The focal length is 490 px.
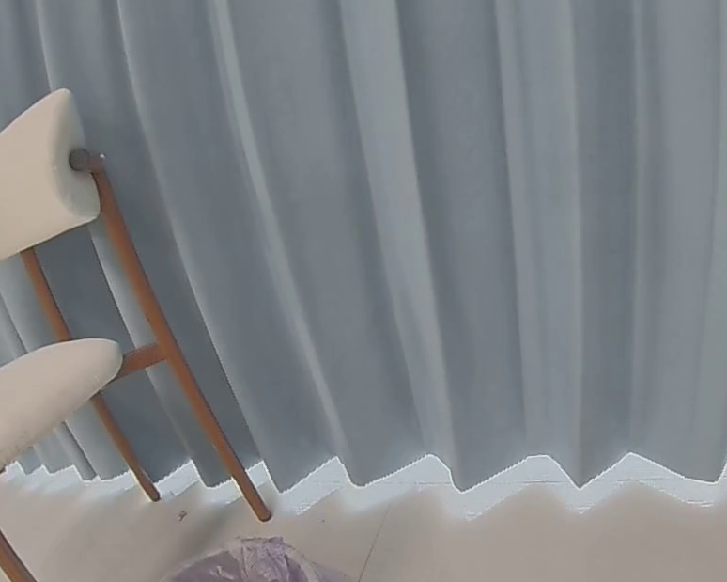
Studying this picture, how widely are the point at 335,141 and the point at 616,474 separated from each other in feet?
2.349

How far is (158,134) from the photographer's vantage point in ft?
2.565

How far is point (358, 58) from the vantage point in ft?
2.189

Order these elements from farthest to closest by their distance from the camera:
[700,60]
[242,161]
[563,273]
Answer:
[242,161] > [563,273] > [700,60]

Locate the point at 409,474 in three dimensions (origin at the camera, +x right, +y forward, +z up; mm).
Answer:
(78, 922, -354)

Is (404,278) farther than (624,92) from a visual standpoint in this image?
Yes

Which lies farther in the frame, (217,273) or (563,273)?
(217,273)

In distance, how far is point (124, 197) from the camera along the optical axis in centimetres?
86.4

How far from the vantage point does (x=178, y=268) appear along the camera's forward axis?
868 mm

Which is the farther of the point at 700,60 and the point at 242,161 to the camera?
the point at 242,161

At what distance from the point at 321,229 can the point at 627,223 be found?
17.36 inches

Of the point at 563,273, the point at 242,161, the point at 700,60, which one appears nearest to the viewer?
the point at 700,60

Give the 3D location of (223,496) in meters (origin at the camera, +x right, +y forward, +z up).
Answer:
(-0.324, 1.032, -0.424)

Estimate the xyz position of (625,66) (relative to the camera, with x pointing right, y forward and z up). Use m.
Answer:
(0.296, 0.536, 0.293)

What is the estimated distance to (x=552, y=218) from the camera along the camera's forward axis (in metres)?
0.629

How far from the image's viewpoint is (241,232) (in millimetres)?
852

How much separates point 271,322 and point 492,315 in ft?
1.293

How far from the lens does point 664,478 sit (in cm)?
69.0

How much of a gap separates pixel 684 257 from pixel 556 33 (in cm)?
33.0

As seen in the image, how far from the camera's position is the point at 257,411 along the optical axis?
93.5 cm

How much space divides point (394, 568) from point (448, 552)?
0.301 feet

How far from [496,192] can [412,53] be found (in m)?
0.215

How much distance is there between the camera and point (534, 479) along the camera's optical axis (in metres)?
0.800
